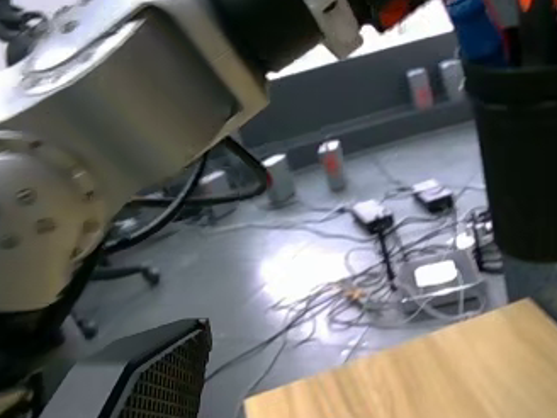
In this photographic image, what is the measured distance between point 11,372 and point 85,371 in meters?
0.205

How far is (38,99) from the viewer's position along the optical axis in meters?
0.208

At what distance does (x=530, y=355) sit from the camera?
0.522 m

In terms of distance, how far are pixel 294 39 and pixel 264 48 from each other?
1.0cm

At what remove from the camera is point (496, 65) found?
350 millimetres

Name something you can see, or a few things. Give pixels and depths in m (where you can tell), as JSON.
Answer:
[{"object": "black cup", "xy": [544, 143]}, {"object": "blue-handled screwdriver", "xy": [474, 28], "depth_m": 0.345}]

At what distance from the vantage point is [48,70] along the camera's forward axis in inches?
8.55

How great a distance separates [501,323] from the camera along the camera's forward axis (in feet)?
1.900

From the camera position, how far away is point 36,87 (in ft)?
0.703

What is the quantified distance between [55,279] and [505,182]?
25.5cm

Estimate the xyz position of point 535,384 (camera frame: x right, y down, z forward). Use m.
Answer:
(0.200, 0.136, 0.490)

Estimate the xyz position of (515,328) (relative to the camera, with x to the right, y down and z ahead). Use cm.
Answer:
(21.0, 10.5, 56.4)

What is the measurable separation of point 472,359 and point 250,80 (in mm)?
399

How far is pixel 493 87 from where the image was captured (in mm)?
347

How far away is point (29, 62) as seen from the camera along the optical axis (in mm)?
228
